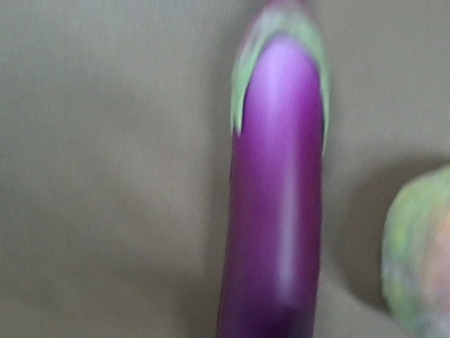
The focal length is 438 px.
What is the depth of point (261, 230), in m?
0.15
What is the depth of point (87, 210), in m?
0.19
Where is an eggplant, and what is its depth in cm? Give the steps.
Pixel: (272, 246)
Edge pixels: (229, 211), (320, 224)
Span in the image = sqrt((320 - 229)^2 + (224 - 211)^2) = 92 px
Real span ≈ 3.4 cm
Depth = focal length * real span / span in the image = 438 * 3.4 / 92 = 16.2 cm
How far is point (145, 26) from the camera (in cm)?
18.1
